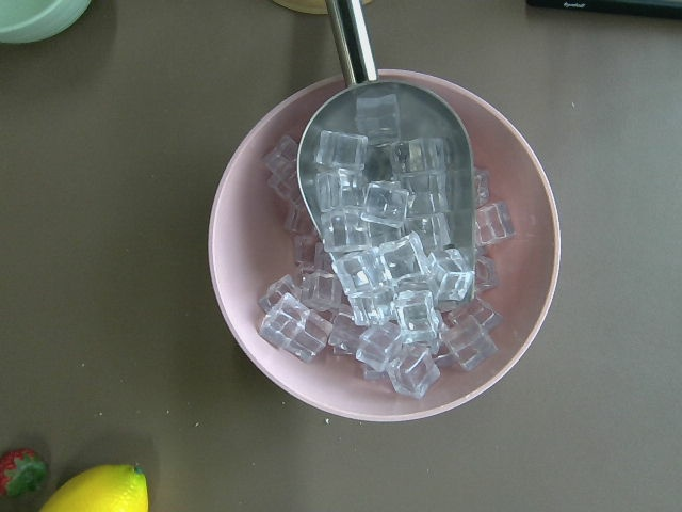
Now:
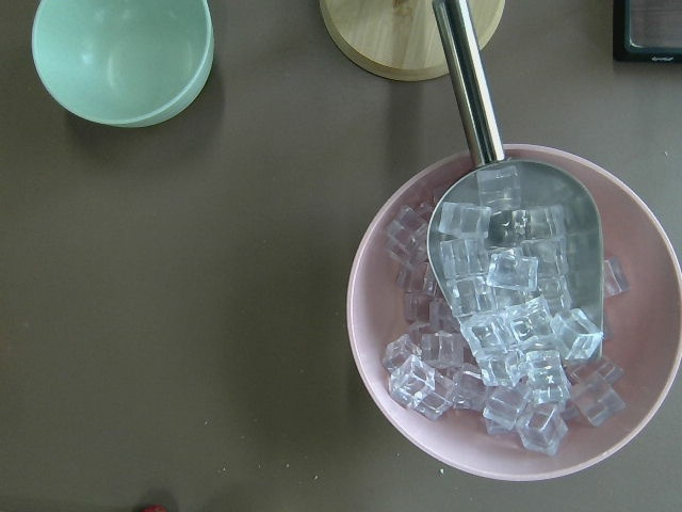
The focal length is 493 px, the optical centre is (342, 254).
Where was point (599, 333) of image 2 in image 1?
[470, 272]
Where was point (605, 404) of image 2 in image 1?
[478, 348]
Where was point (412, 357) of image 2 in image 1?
[286, 296]
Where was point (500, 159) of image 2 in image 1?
[371, 79]
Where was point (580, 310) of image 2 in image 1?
[457, 251]
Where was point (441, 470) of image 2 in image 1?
[327, 421]
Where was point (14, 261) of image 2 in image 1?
out of view
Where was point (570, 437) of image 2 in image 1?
[442, 383]
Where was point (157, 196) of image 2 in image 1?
[38, 122]
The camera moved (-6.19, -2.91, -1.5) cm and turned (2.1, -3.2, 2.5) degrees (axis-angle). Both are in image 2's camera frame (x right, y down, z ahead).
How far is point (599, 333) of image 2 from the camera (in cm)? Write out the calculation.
In image 1: (470, 272)
Lens distortion: small
Corrected for the turn = (470, 272) rotated by (-2.1, 3.2, -2.5) degrees = (501, 284)
Parallax in x = 501 - 599 = -98 px
Pixels from centre = 501 - 342 = 159 px
Depth = (focal length * move right - pixels from centre * move ahead) / parallax = (493 * (-6.19) - 159 * (-1.5)) / (-98) = (-3051.67 - (-238.5)) / (-98) = -2813.17 / (-98) = 28.7 cm
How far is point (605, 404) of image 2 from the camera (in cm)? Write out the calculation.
In image 1: (478, 348)
Lens distortion: small
Corrected for the turn = (478, 348) rotated by (-2.1, 3.2, -2.5) degrees = (514, 362)
Parallax in x = 514 - 605 = -91 px
Pixels from centre = 514 - 342 = 172 px
Depth = (focal length * move right - pixels from centre * move ahead) / parallax = (493 * (-6.19) - 172 * (-1.5)) / (-91) = (-3051.67 - (-258)) / (-91) = -2793.67 / (-91) = 30.7 cm
